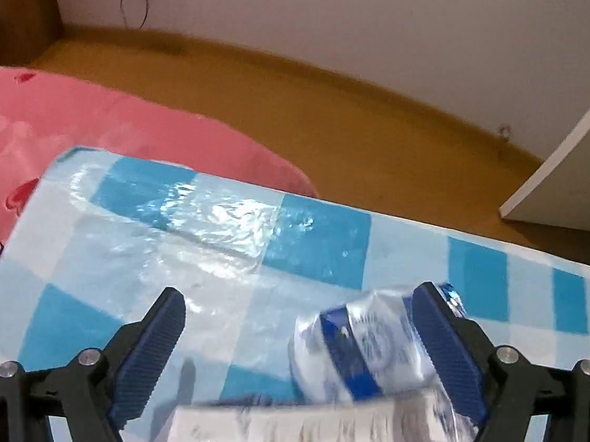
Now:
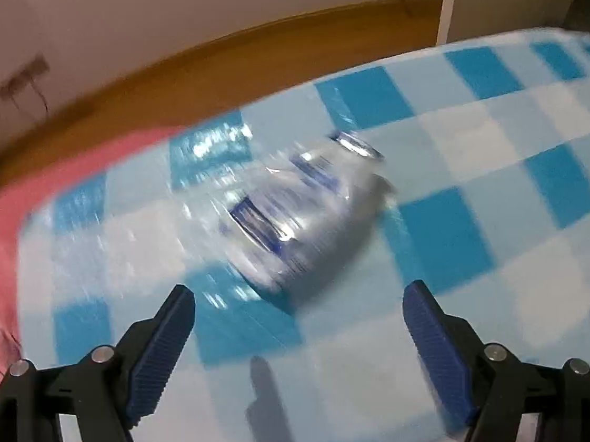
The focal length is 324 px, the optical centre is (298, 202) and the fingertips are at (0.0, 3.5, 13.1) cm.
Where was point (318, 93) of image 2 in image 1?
[447, 246]
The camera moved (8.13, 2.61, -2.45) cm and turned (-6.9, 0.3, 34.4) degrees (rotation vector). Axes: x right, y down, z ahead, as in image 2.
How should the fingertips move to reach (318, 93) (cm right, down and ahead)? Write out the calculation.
Same point in image 1: (447, 246)
Lens distortion: too large to triangulate
Depth ≈ 22.8 cm
Right of the camera ≈ 1.4 cm
Down from the camera ≈ -8.0 cm
From the fingertips = (right, down, depth) - fingertips = (1.4, -8.0, 22.8) - (0.0, 3.5, 13.1) = (1.4, -11.5, 9.7) cm
Between the fingers? no
